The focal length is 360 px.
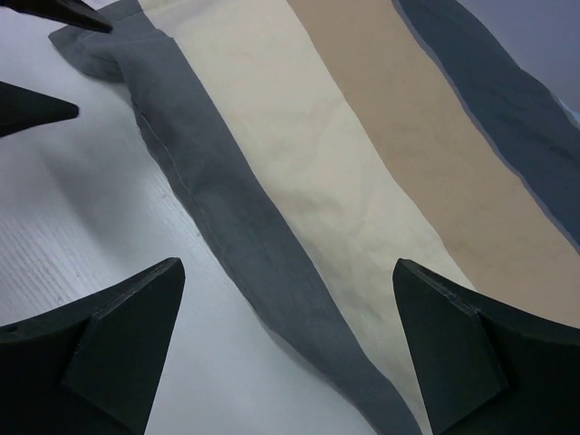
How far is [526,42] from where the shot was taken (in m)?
0.493

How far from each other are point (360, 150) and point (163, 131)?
18.4cm

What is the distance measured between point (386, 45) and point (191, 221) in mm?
265

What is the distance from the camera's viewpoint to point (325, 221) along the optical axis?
308 mm

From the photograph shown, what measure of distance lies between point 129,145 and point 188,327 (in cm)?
19.4

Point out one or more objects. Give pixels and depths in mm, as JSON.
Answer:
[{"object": "grey hem", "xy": [245, 236], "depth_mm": 325}]

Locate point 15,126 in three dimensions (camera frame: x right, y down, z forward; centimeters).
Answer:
(-19.7, -6.4, 25.3)

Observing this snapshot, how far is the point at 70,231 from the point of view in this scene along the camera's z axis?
0.337 m

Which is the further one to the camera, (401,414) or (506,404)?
(401,414)

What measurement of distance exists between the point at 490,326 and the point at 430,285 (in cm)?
3.3

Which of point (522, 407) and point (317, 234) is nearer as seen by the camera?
point (522, 407)

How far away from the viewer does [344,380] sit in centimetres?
31.8

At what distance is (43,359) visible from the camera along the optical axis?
0.217 feet

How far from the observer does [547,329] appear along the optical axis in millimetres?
75

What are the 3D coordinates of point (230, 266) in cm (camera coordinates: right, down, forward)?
(-5.7, 4.9, 34.5)

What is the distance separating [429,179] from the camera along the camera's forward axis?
340 mm

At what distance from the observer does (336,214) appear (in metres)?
0.312

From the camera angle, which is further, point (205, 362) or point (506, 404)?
point (205, 362)
